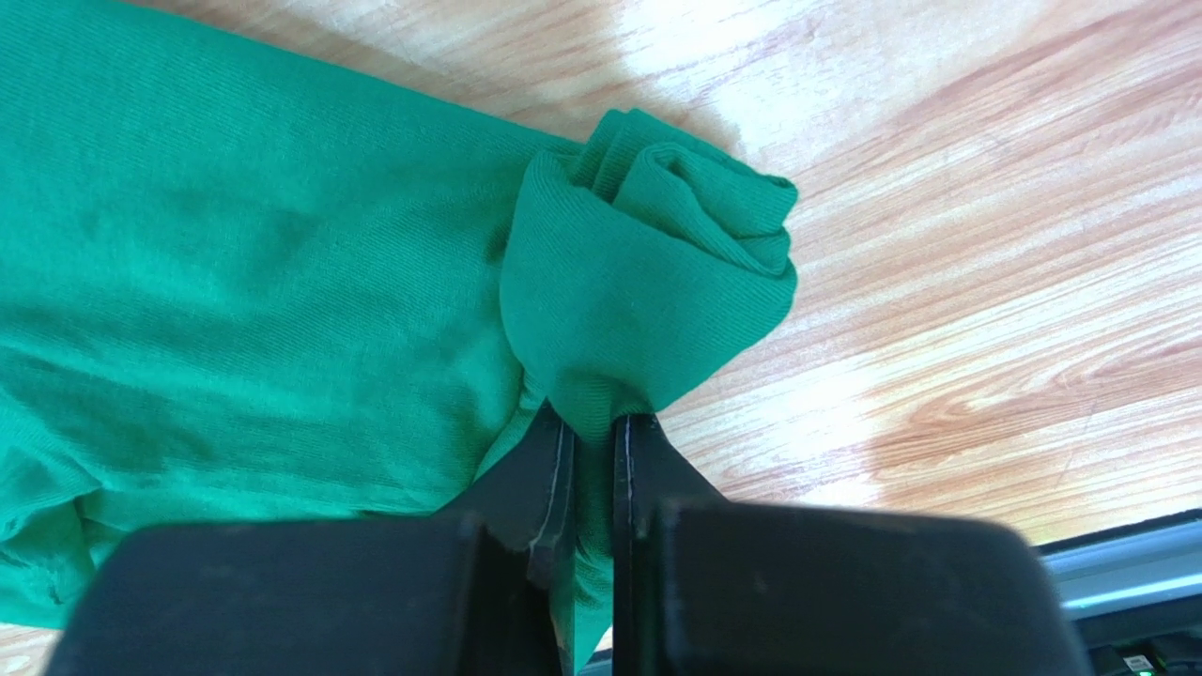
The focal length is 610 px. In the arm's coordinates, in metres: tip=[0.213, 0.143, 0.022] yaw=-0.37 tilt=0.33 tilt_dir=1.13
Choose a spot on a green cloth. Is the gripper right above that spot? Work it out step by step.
Green cloth: at (327, 266)
Spot straight below the gripper: (590, 383)
Gap right in the image ≈ -0.058 m
Gap up in the image ≈ 0.036 m
Image right, in the arm's axes = (cos(yaw), sin(yaw)) = (cos(-0.37), sin(-0.37)) = (0.932, -0.362)
Image up, in the arm's axes = (-sin(yaw), cos(yaw)) = (0.362, 0.932)
Move = gap right × image right + gap up × image up = -0.058 × (0.932, -0.362) + 0.036 × (0.362, 0.932) = (-0.041, 0.055) m
Target = tip + move = (0.213, 0.143) + (-0.041, 0.055) = (0.172, 0.198) m
Length of the move = √((-0.041)² + 0.055²) = 0.069 m
Lined up (within 0.02 m)? 0.069 ≥ 0.02, so no
